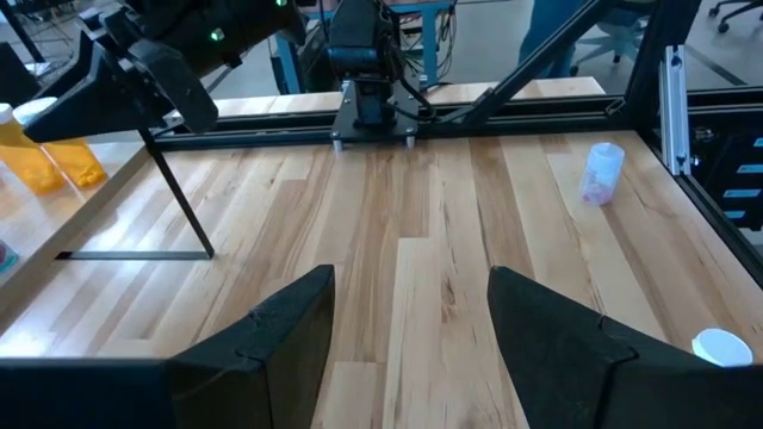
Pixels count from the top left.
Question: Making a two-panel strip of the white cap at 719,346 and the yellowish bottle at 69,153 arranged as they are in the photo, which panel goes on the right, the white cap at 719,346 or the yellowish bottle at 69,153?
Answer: The white cap.

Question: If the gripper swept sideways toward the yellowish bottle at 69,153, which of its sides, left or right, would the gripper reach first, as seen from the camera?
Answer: Right.

